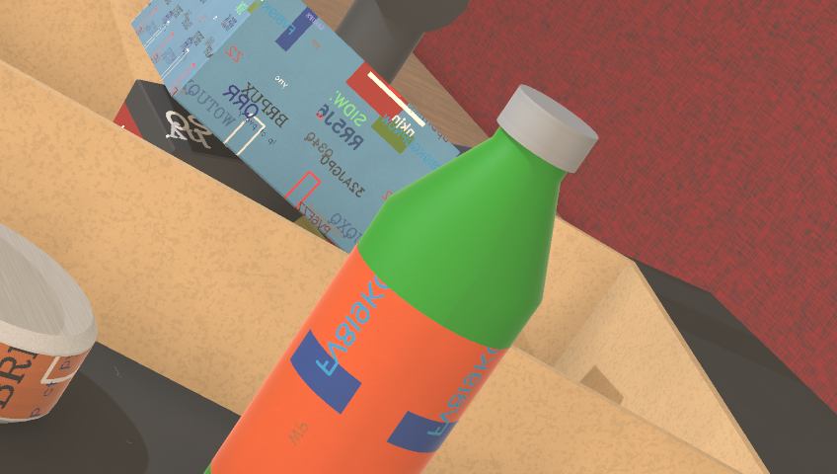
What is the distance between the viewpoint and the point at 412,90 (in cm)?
492.5

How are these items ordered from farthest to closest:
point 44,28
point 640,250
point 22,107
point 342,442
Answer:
point 640,250 → point 44,28 → point 22,107 → point 342,442

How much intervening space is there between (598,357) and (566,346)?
41mm

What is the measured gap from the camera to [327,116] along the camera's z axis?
2.418 feet

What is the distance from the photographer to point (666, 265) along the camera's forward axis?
4304mm

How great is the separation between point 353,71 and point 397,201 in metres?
0.14

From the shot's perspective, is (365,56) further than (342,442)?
Yes

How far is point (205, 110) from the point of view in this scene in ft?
2.38

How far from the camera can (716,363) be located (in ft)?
4.24

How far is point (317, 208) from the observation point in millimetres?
745

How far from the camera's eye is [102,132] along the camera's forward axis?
68.8cm

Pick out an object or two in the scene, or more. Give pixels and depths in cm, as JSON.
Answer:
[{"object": "bottle", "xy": [418, 309], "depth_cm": 59.8}]

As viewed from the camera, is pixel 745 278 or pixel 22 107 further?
pixel 745 278

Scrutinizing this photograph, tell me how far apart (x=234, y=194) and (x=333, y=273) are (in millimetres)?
48

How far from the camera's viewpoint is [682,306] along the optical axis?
4.556 ft

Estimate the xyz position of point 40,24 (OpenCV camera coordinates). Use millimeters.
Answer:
(-181, -102, 928)

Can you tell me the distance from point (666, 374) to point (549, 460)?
17.1 cm

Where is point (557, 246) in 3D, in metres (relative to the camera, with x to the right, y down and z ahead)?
(0.072, 0.005, 1.008)
